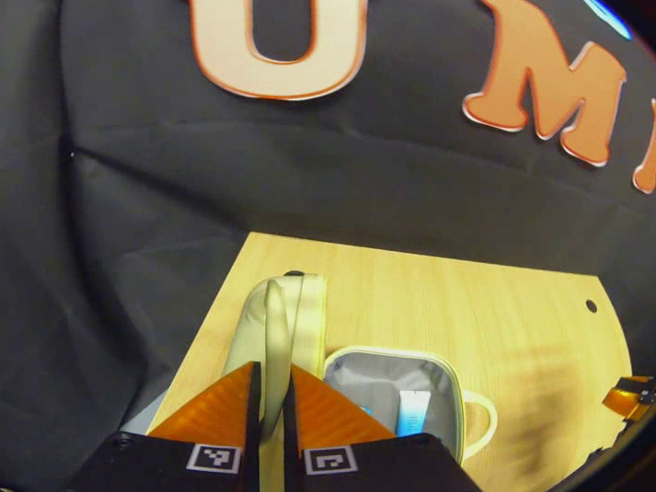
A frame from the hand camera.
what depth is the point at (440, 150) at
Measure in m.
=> 0.471 m
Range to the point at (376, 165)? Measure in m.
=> 0.508 m
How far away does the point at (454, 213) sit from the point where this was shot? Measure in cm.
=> 58.2 cm
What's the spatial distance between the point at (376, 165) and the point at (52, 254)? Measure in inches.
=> 28.5 in
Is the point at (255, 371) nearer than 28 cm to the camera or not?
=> yes
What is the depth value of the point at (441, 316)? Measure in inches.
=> 23.9 in
